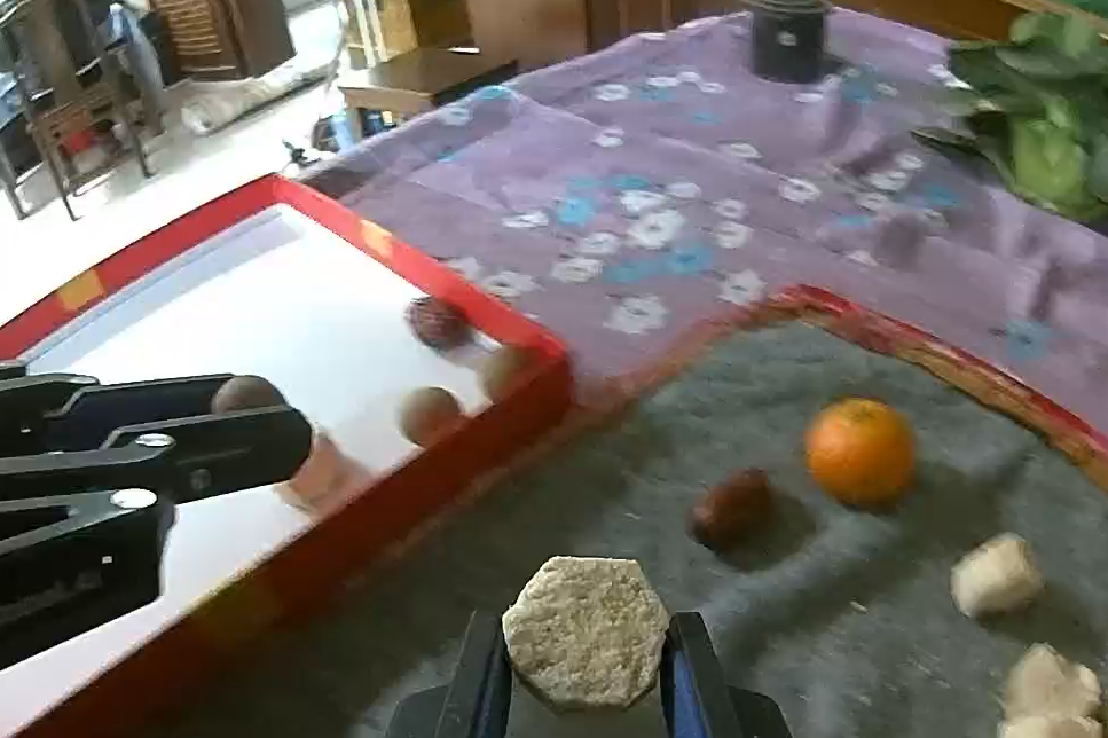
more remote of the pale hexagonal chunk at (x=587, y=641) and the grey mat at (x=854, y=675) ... The grey mat.
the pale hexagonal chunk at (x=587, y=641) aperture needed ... 3 centimetres.
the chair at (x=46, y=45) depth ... 178 centimetres.
